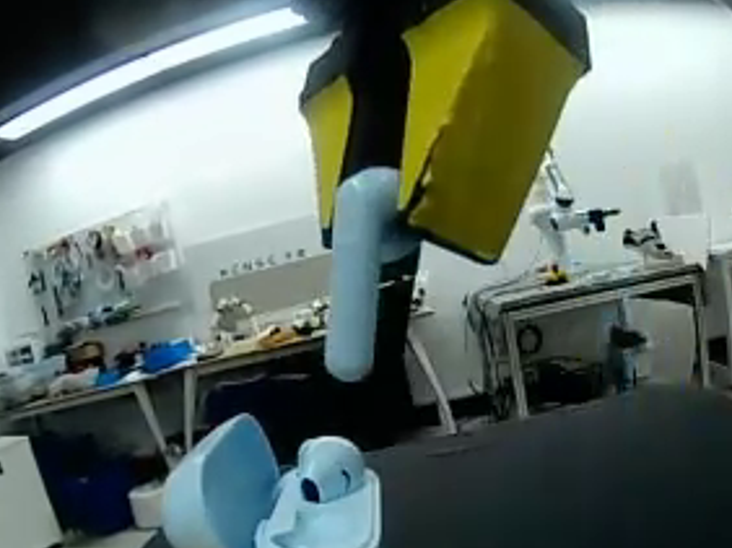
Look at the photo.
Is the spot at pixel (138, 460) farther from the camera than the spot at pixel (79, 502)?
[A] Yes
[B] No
A
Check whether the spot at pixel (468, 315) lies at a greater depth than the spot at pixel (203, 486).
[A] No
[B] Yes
B
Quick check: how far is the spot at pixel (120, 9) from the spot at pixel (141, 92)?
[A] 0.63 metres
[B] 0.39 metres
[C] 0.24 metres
A
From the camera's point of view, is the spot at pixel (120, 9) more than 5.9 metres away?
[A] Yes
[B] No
B
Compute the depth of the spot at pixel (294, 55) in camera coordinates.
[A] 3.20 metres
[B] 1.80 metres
A
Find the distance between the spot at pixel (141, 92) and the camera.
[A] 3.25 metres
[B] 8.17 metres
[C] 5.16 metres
A
